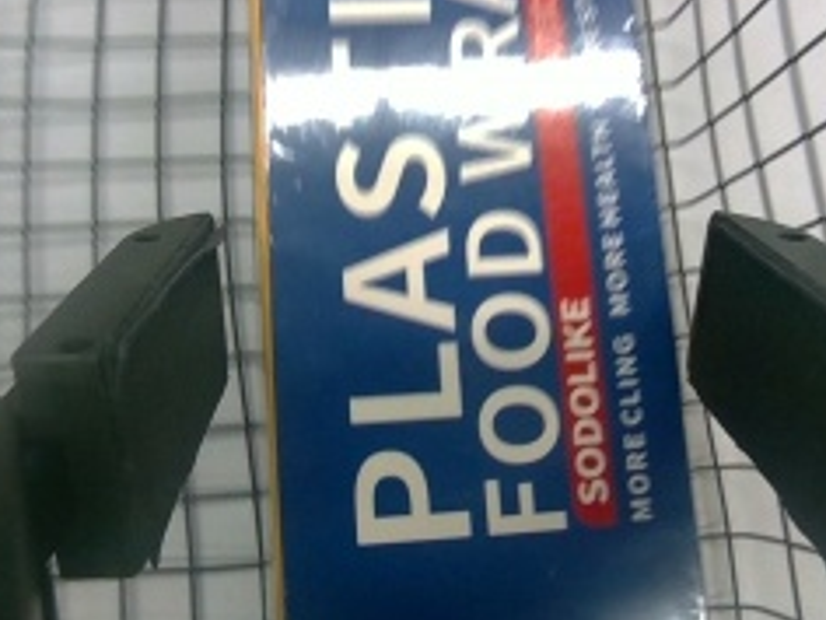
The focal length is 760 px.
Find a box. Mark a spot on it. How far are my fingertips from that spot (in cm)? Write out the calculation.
Where the fingertips would meet: at (443, 258), depth: about 10.8 cm
Box: at (488, 544), depth: about 8.9 cm
Forward = object depth - fingertip depth = 8.9 - 10.8 = -1.9 cm
Right of the fingertips: about 0.4 cm
Down from the fingertips: about 3.4 cm
Distance = sqrt(forward^2 + right^2 + down^2) = sqrt((-1.9)^2 + 0.4^2 + 3.4^2) = 3.9 cm
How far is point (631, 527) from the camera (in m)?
0.091
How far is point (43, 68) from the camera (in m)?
0.153
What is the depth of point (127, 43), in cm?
15.5
